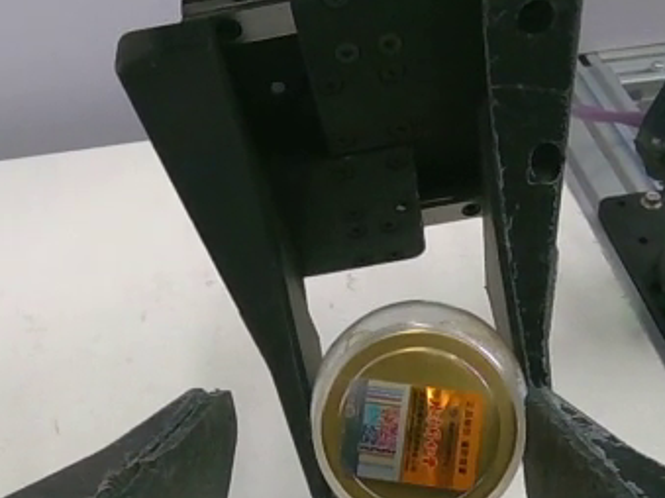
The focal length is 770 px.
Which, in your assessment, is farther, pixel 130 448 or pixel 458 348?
pixel 458 348

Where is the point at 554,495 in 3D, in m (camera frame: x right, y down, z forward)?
(0.035, 0.039, 0.116)

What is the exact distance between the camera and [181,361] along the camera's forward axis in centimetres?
46.0

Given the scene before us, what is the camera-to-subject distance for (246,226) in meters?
0.183

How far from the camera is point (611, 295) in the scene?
1.539 feet

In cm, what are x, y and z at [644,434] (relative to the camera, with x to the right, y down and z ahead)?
(16.5, 9.8, 39.1)

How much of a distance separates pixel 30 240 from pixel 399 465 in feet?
1.583

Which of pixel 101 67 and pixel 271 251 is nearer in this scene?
pixel 271 251

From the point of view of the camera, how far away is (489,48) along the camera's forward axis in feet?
0.540

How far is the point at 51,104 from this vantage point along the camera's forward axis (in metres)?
0.668

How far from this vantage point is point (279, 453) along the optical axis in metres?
0.405

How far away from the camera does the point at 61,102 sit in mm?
667

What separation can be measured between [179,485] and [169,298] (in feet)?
1.315

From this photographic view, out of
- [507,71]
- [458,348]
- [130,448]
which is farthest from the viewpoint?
[507,71]

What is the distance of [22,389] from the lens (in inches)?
17.98

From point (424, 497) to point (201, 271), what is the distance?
15.58 inches

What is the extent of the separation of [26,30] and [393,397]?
1.906ft

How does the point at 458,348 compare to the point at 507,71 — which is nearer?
the point at 458,348

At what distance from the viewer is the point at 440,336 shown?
141mm

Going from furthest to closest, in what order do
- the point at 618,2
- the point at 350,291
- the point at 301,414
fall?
the point at 618,2 → the point at 350,291 → the point at 301,414

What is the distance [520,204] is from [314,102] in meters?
0.058

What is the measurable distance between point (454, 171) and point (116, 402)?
294 millimetres

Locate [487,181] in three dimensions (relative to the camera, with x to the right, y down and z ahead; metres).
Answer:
(0.038, -0.016, 0.187)
